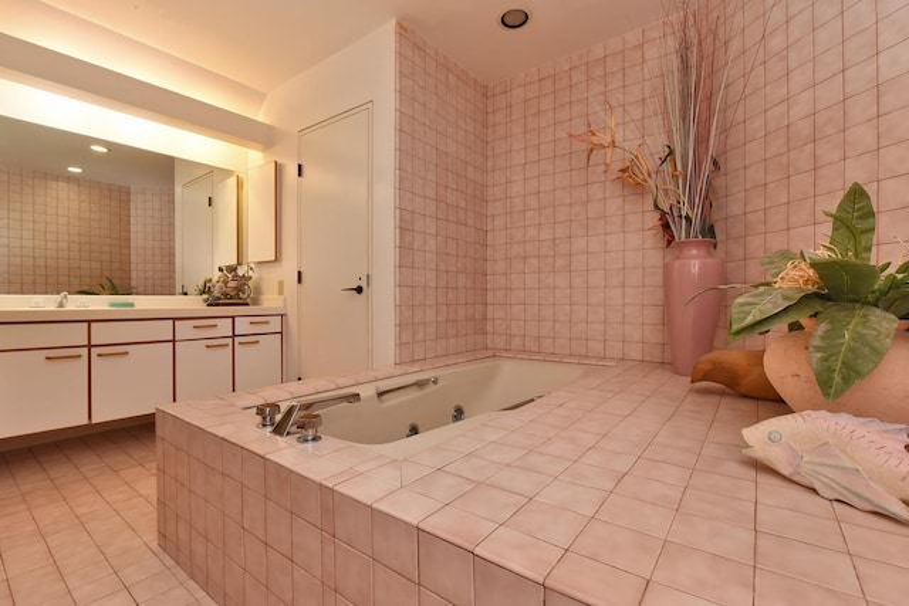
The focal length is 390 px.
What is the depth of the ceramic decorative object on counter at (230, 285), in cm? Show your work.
Edge pixels: (203, 289), (252, 289)
True size ≈ 35.5 cm
Apparent size = 252 − 203 = 49 px
Depth = focal length × true size / apparent size = 390 × 35.5 / 49 = 282.6 cm
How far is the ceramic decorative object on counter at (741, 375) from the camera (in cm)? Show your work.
Edge pixels: (690, 382), (780, 397)
True size ≈ 31.9 cm
Apparent size = √((780 − 690)² + (397 − 382)²) = 91 px
Depth = focal length × true size / apparent size = 390 × 31.9 / 91 = 136.7 cm
